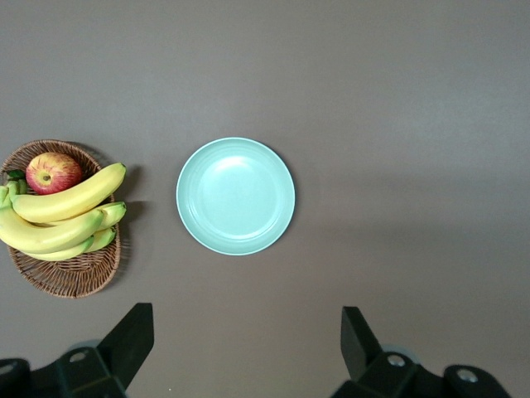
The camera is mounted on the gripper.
Q: From where this photo was taken, how far away is the mint-green plate? Report lengths in meters. Leave out the unit.
A: 0.555
Q: Can you estimate how wide the mint-green plate actually is? Report lengths in meters. Leave out the unit.
A: 0.200
Q: What's the camera depth reading for the brown wicker basket? Report lengths in meters. Leave out the unit.
A: 0.586
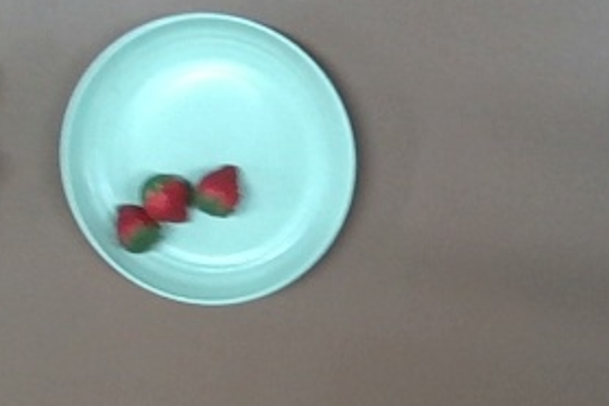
Q: From where this photo was taken, how far away is the plate? Report lengths in meters. Leave out the unit.
A: 0.582
Q: Can you estimate how wide the plate actually is? Report lengths in meters. Leave out the unit.
A: 0.204
